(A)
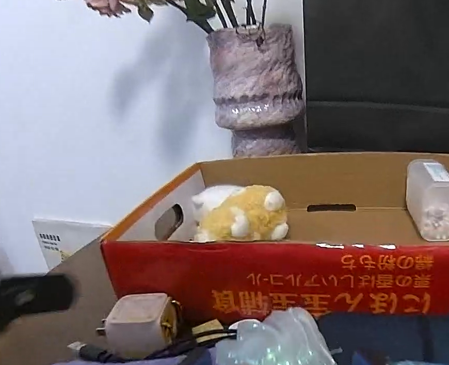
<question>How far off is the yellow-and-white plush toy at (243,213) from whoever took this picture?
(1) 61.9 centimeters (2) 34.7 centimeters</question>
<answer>(2)</answer>
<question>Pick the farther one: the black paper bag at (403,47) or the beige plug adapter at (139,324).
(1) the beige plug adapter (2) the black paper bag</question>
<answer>(2)</answer>
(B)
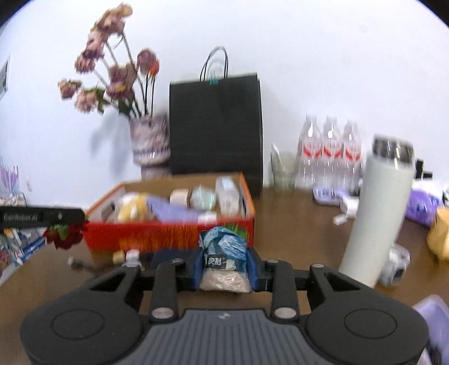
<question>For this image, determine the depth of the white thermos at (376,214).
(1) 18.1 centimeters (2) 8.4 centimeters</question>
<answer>(1)</answer>
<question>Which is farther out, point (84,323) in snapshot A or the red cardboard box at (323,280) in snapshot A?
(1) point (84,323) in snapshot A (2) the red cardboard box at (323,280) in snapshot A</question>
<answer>(1)</answer>
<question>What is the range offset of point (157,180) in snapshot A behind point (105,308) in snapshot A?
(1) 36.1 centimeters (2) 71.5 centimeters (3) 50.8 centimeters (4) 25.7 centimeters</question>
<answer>(3)</answer>
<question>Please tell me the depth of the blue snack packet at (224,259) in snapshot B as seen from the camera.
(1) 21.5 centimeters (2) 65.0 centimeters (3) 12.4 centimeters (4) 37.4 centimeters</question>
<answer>(3)</answer>
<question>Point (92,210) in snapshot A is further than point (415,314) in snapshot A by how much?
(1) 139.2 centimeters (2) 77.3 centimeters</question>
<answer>(2)</answer>
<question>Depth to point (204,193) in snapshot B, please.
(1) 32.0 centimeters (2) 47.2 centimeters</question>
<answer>(2)</answer>
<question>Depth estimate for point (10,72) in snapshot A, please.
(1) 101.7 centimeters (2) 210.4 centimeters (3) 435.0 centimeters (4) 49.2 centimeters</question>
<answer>(1)</answer>
